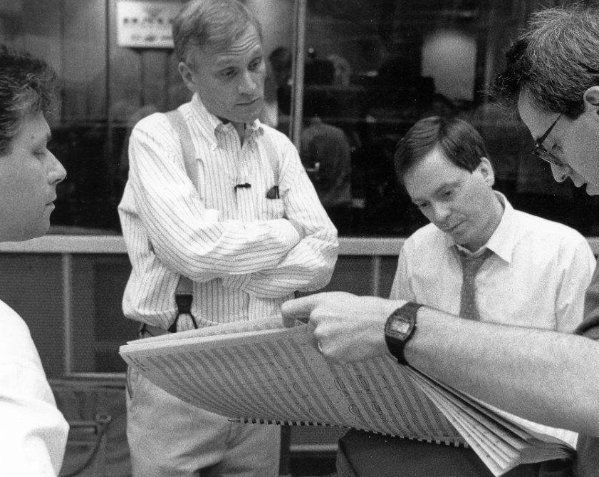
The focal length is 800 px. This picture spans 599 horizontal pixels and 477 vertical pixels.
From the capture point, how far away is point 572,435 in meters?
1.59

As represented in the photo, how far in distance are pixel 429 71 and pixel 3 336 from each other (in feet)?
7.74

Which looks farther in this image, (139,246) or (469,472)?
(139,246)

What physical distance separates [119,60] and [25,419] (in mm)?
2458

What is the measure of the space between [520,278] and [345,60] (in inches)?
55.6

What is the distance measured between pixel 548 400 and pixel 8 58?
0.87 metres

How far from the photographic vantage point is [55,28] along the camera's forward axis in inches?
124

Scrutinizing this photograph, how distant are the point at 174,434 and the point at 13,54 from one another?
3.82ft

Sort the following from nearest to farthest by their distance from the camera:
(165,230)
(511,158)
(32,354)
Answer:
(32,354), (165,230), (511,158)

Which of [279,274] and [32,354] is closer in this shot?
[32,354]

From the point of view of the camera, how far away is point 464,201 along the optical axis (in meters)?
2.01

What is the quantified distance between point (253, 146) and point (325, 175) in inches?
39.3

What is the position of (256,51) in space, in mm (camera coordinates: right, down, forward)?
(-110, -482, 2066)

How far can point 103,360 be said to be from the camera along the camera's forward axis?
3.17m

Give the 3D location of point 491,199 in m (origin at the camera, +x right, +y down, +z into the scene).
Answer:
(0.49, -0.10, 2.04)

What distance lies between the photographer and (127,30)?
3.17 m

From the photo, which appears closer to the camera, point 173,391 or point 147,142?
point 173,391

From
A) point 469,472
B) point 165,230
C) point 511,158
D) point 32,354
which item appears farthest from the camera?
point 511,158

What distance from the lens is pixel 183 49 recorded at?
2076 mm

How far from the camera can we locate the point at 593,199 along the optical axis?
287cm

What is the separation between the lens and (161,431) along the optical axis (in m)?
2.05

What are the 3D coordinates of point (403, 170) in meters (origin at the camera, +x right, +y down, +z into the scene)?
(0.27, -0.17, 2.06)

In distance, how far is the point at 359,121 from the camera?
122 inches
